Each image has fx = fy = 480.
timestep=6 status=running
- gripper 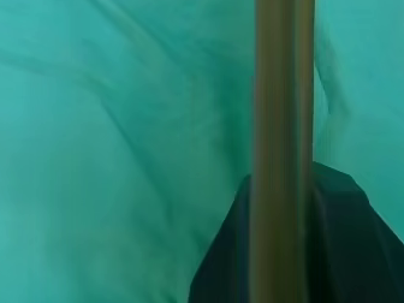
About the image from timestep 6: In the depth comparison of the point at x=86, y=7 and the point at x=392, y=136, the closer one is the point at x=392, y=136.
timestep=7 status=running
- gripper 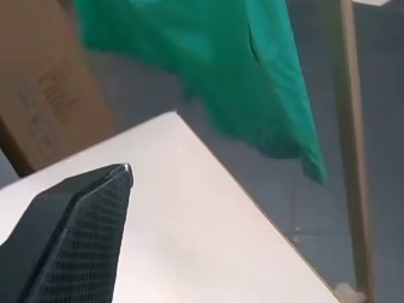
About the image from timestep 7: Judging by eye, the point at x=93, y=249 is 8.4 cm from the camera.
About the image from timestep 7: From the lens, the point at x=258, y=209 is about 36.3 cm away.
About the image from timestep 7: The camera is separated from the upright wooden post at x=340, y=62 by 70.2 cm.
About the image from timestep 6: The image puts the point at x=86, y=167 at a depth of 11.9 cm.
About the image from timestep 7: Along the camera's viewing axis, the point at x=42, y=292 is 6.6 cm out.
